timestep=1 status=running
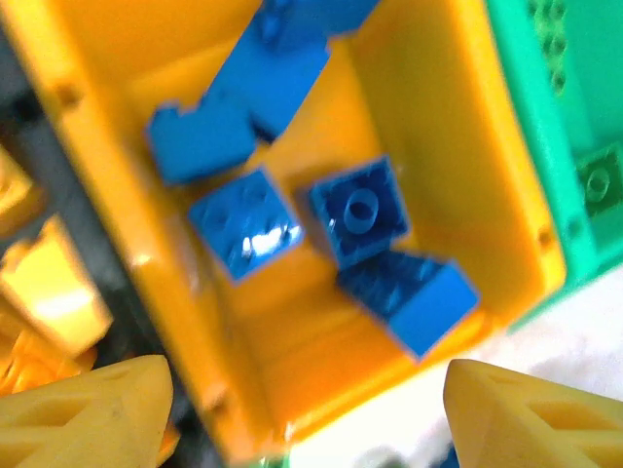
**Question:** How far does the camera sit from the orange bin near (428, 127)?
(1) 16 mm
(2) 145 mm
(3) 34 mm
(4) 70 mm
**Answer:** (2) 145 mm

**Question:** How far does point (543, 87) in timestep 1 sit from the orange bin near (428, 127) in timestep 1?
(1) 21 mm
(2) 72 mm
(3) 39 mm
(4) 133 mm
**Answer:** (3) 39 mm

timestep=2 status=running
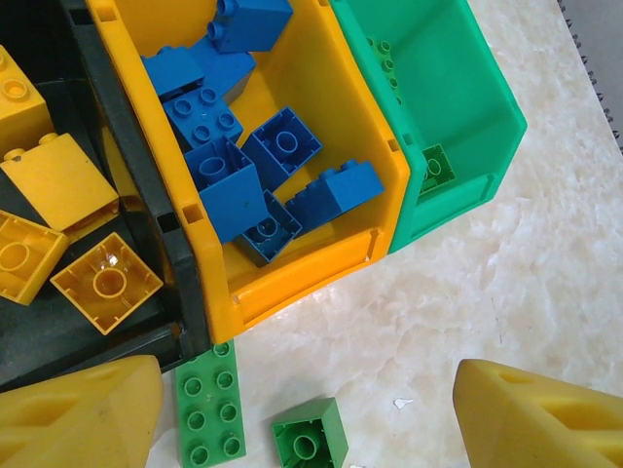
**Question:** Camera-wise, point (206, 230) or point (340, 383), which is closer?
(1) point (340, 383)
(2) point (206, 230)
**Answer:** (2) point (206, 230)

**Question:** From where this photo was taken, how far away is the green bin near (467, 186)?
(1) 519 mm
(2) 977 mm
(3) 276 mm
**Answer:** (3) 276 mm

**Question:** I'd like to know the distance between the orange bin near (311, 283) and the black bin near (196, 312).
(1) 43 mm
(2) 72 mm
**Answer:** (2) 72 mm

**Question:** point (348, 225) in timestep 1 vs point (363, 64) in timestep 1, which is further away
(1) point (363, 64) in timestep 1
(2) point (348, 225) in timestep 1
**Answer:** (1) point (363, 64) in timestep 1

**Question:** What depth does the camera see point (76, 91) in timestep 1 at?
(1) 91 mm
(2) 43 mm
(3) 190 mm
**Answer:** (1) 91 mm

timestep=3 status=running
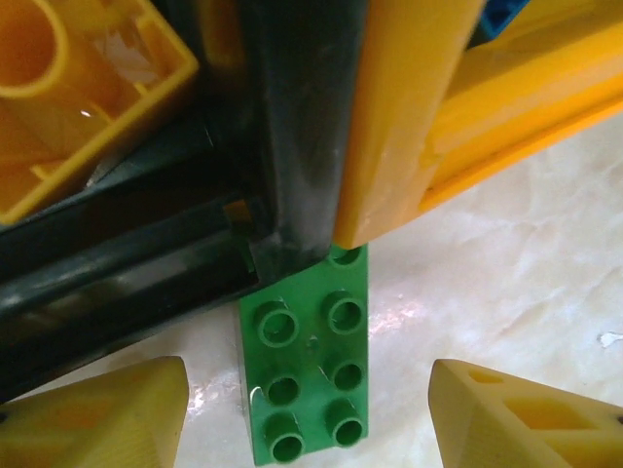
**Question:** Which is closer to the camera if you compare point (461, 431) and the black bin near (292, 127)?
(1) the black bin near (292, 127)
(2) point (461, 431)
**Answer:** (1) the black bin near (292, 127)

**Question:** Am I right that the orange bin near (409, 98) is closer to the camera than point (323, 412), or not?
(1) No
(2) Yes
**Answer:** (2) Yes

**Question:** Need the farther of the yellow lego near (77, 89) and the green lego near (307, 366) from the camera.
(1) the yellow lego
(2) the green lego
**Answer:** (2) the green lego

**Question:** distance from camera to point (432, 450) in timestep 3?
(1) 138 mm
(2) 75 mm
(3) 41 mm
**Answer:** (1) 138 mm

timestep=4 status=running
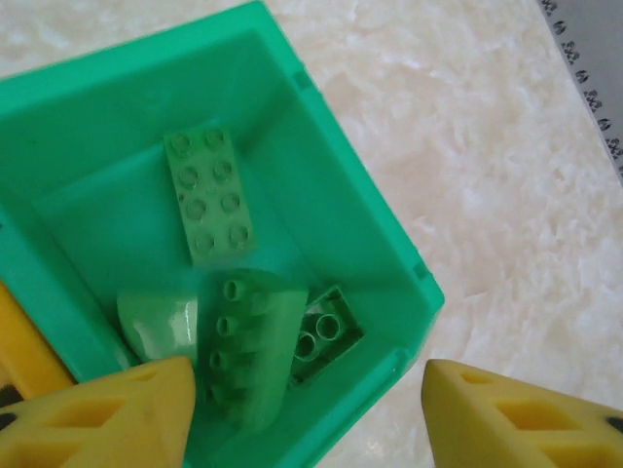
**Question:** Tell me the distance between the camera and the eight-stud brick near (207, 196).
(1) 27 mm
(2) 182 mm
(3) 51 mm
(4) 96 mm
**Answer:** (2) 182 mm

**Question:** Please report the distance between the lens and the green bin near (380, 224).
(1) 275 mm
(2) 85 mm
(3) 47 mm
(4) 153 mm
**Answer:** (4) 153 mm

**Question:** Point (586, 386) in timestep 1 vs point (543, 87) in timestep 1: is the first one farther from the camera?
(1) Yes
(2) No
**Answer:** (1) Yes

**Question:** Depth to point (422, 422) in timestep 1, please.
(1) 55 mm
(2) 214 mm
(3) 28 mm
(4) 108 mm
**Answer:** (2) 214 mm

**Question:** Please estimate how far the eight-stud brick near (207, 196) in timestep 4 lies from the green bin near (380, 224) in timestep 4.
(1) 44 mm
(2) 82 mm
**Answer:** (2) 82 mm

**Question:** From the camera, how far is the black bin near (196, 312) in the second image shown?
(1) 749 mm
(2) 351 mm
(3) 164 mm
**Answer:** (3) 164 mm

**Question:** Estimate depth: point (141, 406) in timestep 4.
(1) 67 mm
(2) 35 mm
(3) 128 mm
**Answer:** (1) 67 mm

